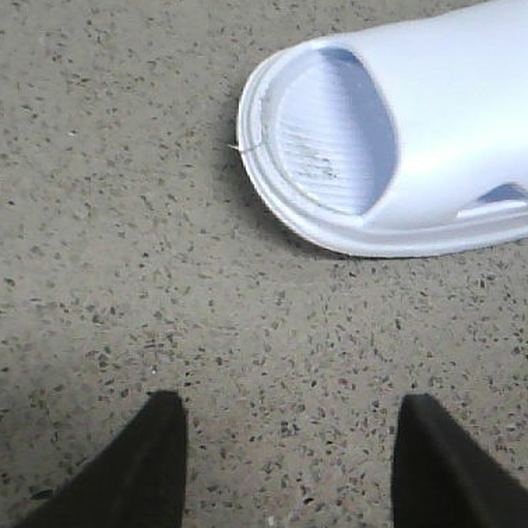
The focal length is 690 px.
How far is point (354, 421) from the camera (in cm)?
23.1
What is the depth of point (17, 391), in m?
0.20
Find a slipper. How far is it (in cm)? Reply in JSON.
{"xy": [471, 127], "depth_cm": 23.2}
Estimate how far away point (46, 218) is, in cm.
22.9
